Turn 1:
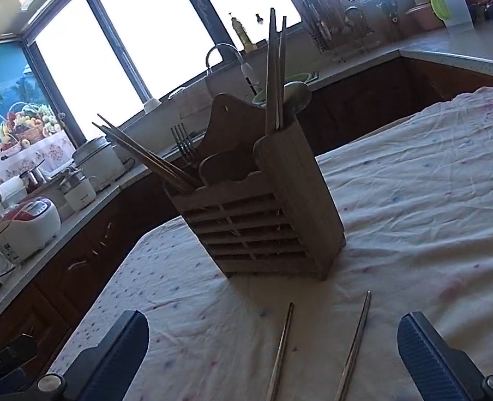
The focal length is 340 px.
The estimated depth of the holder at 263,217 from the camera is 0.30 meters.
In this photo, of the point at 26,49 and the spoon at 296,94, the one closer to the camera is the spoon at 296,94.
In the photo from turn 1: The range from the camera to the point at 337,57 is 1.52 meters.
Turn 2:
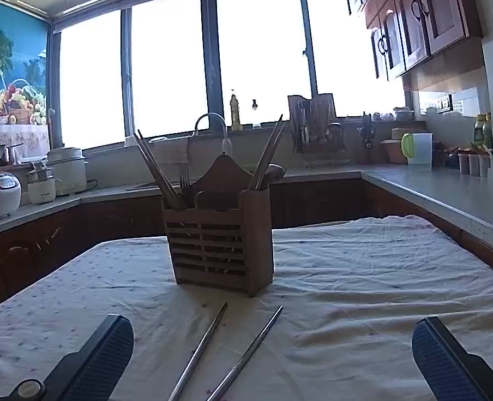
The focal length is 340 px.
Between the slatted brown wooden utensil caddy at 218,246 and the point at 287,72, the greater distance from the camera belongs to the point at 287,72.
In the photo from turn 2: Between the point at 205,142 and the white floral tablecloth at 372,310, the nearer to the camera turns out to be the white floral tablecloth at 372,310.
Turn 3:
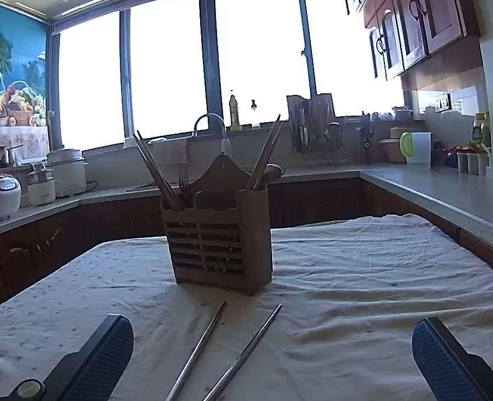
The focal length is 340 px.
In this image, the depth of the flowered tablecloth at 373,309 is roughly 0.34 meters.
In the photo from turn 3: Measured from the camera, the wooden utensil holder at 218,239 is 0.44 meters away.
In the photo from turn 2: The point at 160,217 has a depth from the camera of 1.59 meters.
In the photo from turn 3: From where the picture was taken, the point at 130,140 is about 2.19 meters away.
